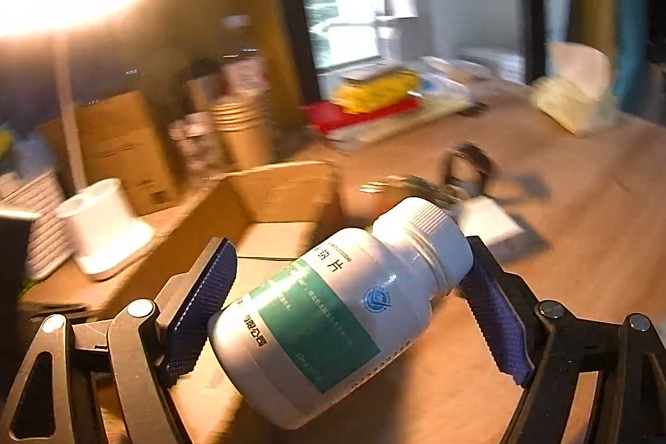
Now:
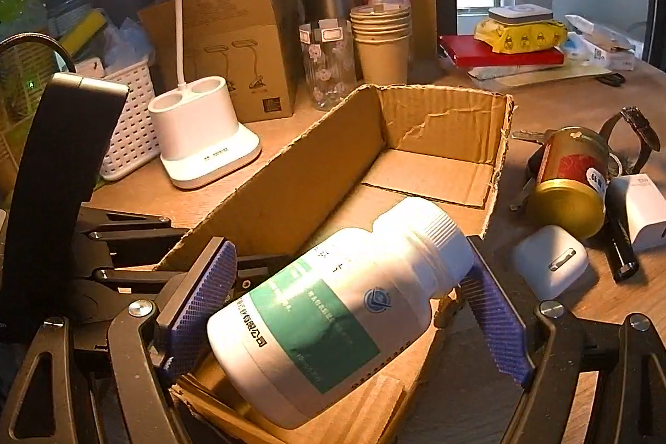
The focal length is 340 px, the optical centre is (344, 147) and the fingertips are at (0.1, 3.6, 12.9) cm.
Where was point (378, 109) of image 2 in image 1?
[236, 192]
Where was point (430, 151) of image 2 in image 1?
[284, 219]
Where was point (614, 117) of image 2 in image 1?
[447, 155]
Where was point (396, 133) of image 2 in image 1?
[255, 209]
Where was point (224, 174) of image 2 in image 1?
[128, 264]
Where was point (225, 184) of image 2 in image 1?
[128, 272]
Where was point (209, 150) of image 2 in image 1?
[112, 244]
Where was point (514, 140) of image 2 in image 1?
[366, 192]
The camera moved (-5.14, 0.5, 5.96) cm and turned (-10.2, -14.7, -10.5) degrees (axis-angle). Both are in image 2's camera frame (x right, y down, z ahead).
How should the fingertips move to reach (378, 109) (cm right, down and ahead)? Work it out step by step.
Match in image 1: (236, 192)
Lens distortion: too large to triangulate
Depth ≈ 29.4 cm
Right of the camera = (x - centre x) · depth / focal length = (378 - 344) · 29.4 / 340 = 2.9 cm
Down from the camera = (y - centre y) · depth / focal length = (109 - 147) · 29.4 / 340 = -3.3 cm
From the fingertips = (right, down, depth) - fingertips = (2.9, -3.3, 29.4) - (0.1, 3.6, 12.9) = (2.8, -6.9, 16.5) cm
Would closing now pinch that exact spot? no
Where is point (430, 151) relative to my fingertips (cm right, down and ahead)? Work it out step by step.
Match in image 1: (284, 219)
Lens distortion: small
With the camera's turn undone = (284, 219) rotated by (10.2, 14.7, 10.5) degrees = (366, 153)
Shift in x = 366 - 430 = -64 px
Pixels from centre = 366 - 344 = 22 px
Depth = (focal length · move right - pixels from centre · move ahead) / shift = (340 · (-5.14) - 22 · 5.96) / (-64) = (-1747.6 - 131.12) / (-64) = -1878.72 / (-64) = 29.4 cm
Right of the camera ≈ 7.6 cm
Down from the camera ≈ 0.4 cm
From the fingertips = (right, down, depth) - fingertips = (7.6, 0.4, 29.4) - (0.1, 3.6, 12.9) = (7.5, -3.2, 16.5) cm
Would closing now pinch that exact spot? no
